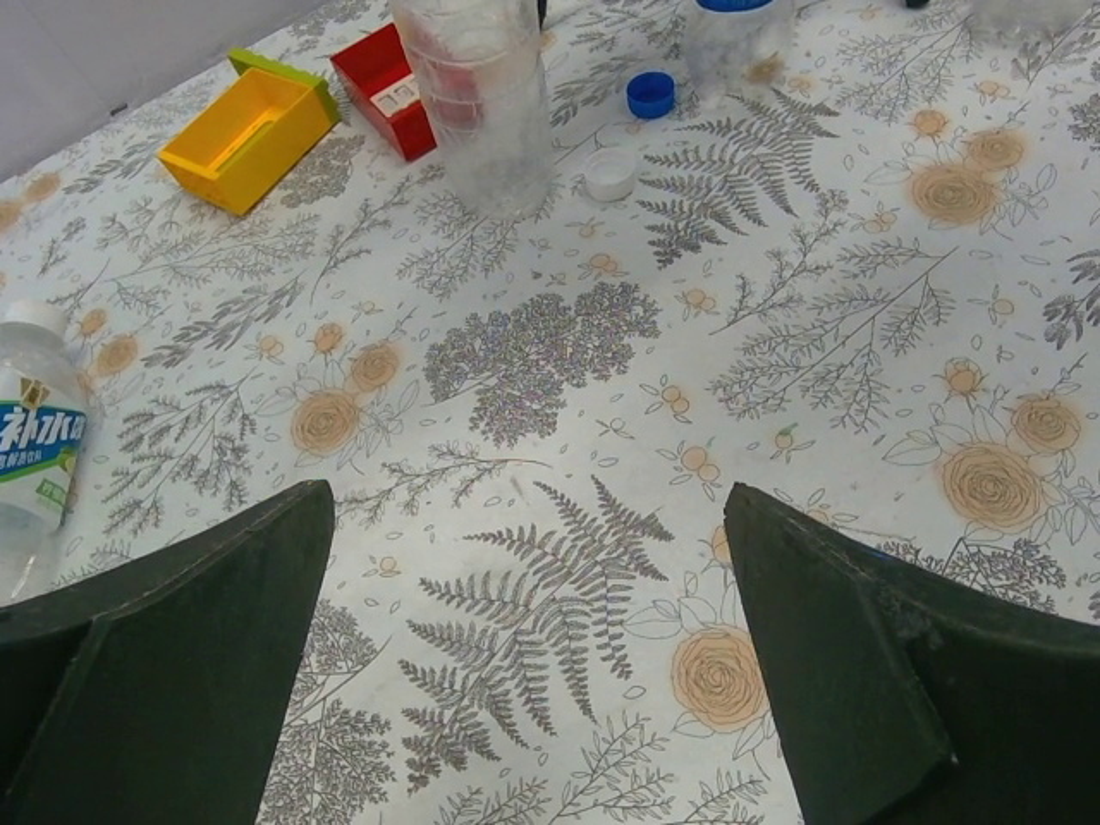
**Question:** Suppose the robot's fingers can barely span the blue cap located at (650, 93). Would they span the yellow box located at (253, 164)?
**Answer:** No.

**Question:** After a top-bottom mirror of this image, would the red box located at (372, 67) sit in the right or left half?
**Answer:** Left.

